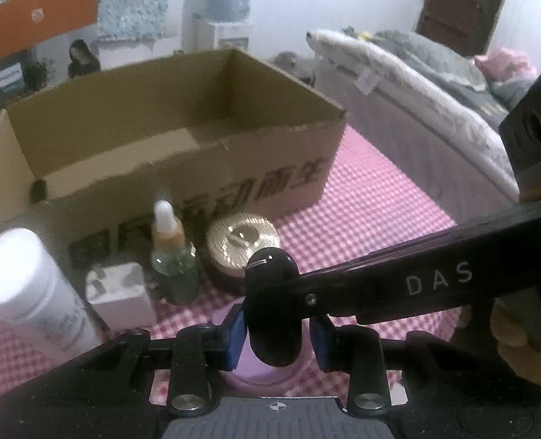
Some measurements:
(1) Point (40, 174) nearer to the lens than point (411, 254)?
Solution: nope
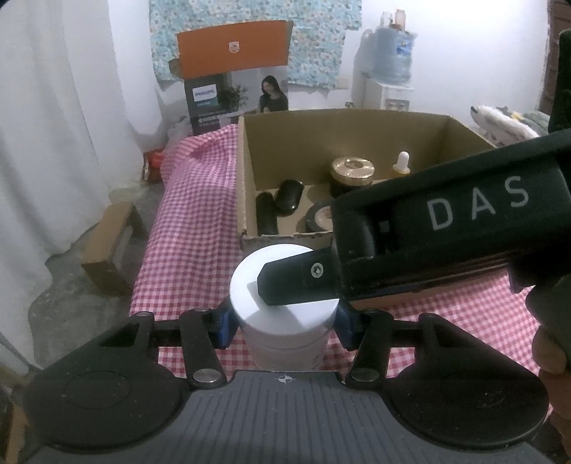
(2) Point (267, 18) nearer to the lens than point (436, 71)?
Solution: yep
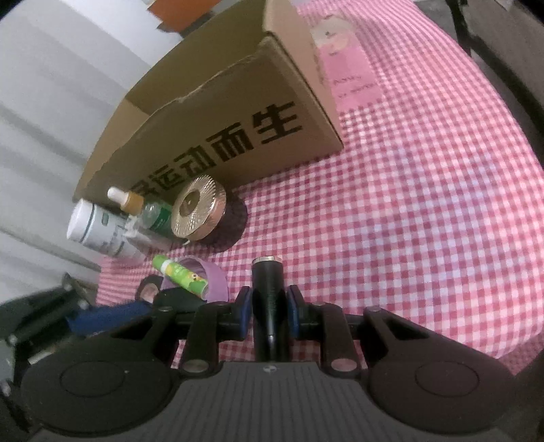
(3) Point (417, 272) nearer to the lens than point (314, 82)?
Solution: yep
